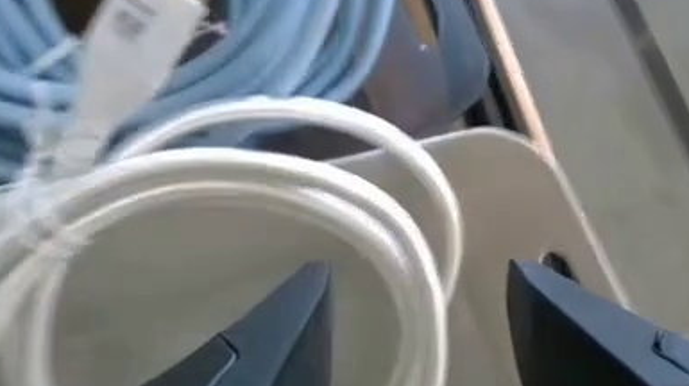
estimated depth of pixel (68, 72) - 0.17 m
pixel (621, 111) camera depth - 1.51 m
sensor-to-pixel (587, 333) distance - 0.08 m
